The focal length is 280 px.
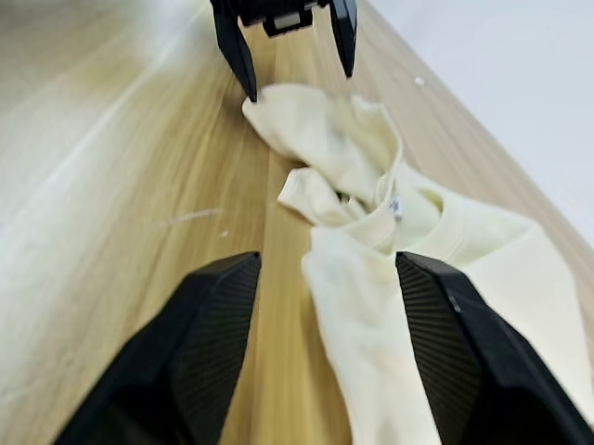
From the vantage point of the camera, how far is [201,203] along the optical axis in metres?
0.170

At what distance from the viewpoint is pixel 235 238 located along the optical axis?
164 mm

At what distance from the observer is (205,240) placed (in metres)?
0.154

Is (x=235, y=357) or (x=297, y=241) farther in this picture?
(x=297, y=241)

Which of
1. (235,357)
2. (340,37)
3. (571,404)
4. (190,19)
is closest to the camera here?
(571,404)

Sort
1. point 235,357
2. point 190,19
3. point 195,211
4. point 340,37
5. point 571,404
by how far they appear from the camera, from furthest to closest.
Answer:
point 190,19, point 340,37, point 195,211, point 235,357, point 571,404

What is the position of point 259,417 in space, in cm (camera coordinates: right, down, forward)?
(-1.7, 7.0, 11.0)

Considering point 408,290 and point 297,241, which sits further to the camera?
point 297,241

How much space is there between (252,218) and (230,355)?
0.115 m

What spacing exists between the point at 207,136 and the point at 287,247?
107 mm

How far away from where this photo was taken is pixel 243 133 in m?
0.234

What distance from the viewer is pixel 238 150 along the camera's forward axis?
0.219 metres

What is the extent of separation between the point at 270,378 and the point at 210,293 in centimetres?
7.3

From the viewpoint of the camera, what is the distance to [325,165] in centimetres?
21.3

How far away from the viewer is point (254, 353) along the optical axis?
0.125 metres

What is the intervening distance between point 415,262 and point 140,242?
0.125 m

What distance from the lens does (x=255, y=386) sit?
0.383 feet

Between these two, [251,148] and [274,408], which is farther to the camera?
[251,148]

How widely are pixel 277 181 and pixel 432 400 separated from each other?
0.178m

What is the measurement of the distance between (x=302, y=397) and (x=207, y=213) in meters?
0.110

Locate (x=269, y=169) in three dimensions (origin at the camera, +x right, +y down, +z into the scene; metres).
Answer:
(-0.027, -0.056, 0.223)

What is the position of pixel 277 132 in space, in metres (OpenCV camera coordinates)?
(-0.020, -0.082, 0.215)

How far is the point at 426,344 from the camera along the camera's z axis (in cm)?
7.7
